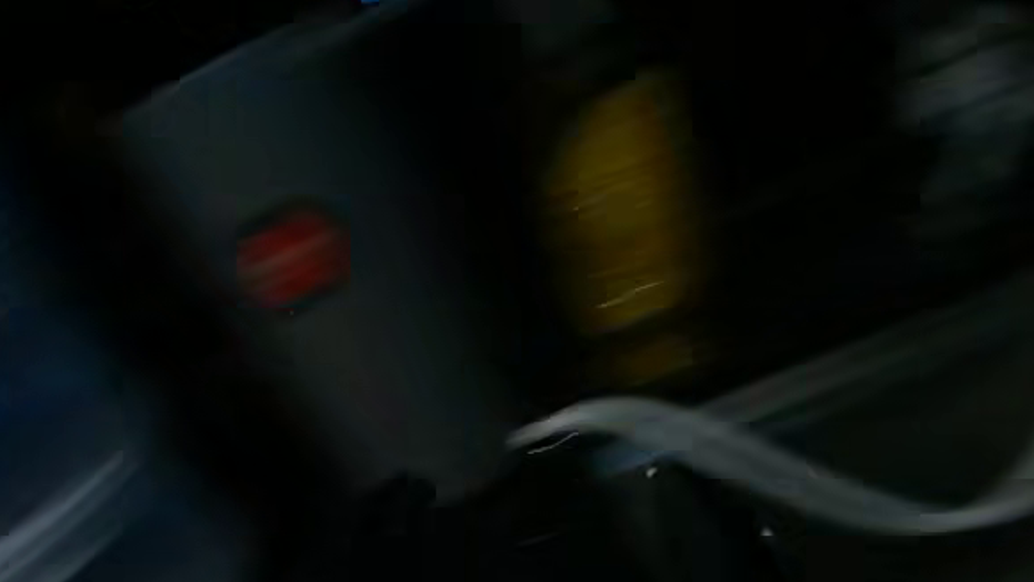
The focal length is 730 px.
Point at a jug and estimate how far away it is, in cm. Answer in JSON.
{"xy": [339, 269], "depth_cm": 31.6}
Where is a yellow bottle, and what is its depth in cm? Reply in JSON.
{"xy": [627, 218], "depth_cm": 39.3}
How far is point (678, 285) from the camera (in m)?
0.415
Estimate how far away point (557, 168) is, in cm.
38.0
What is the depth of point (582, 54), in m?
0.351
